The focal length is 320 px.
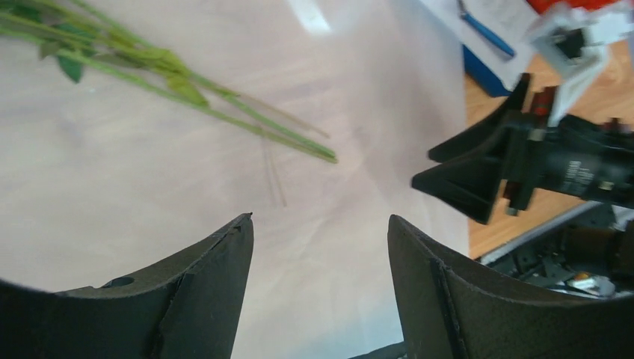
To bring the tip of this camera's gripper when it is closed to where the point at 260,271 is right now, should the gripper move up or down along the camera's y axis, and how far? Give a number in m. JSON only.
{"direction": "down", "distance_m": 0.075}

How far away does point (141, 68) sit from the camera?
30.4 centimetres

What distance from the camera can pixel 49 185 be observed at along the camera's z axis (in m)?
0.285

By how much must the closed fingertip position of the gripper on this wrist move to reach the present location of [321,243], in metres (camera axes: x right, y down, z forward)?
(0.000, 0.050, 0.209)

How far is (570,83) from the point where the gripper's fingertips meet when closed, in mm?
199

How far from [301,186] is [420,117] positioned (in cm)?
17.4

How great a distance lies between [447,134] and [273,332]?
31.4 centimetres

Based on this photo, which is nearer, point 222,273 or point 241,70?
point 222,273

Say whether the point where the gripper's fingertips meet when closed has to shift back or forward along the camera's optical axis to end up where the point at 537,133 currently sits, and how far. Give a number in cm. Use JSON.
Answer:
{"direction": "forward", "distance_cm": 7.4}

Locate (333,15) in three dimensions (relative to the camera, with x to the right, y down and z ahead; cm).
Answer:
(1.2, -19.2, 37.0)

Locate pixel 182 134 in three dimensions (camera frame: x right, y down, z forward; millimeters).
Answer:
(-139, -48, 319)

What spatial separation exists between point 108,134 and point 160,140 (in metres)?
0.045

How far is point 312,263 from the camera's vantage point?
355 mm

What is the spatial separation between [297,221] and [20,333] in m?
0.315

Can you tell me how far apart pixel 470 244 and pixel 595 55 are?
27.0cm

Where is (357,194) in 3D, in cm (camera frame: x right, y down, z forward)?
(4.0, 1.4, 37.3)

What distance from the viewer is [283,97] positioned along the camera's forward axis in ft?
1.150

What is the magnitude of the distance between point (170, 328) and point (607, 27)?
10.56 inches

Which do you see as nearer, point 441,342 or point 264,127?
point 441,342

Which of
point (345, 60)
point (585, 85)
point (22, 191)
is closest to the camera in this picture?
point (585, 85)

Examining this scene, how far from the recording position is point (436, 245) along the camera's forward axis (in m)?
0.107

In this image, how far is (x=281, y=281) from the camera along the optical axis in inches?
13.55

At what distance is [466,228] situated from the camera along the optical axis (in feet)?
1.366

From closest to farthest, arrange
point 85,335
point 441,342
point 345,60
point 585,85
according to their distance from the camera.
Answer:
point 85,335 < point 441,342 < point 585,85 < point 345,60

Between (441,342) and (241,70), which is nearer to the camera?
(441,342)

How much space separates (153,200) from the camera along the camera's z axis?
310 millimetres

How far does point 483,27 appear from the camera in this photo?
0.393 m
